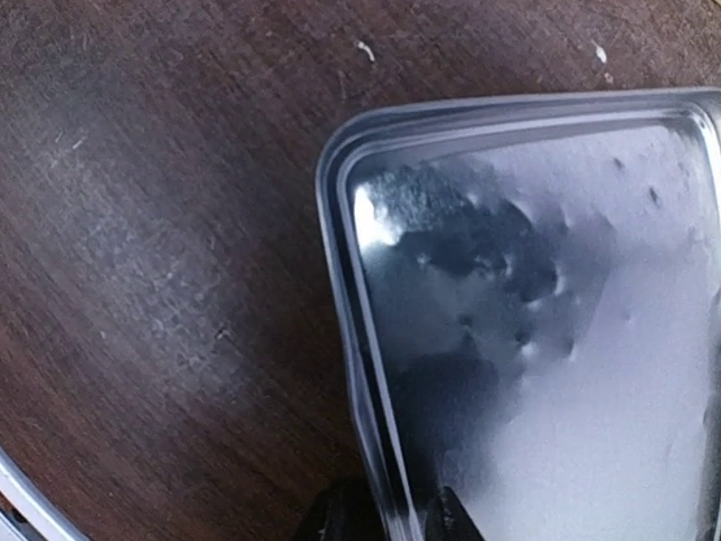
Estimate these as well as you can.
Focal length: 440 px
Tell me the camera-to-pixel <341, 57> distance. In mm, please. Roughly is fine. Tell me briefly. The depth of pixel <341, 57> is 85 mm.
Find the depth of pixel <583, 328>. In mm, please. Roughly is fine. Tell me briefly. The z-distance from the camera to pixel <583, 328> is 93 mm.
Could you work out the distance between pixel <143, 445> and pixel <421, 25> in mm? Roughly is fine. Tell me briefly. Measured point to point, pixel <143, 445> and pixel <421, 25> are 113 mm apart.
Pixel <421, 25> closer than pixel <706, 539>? yes
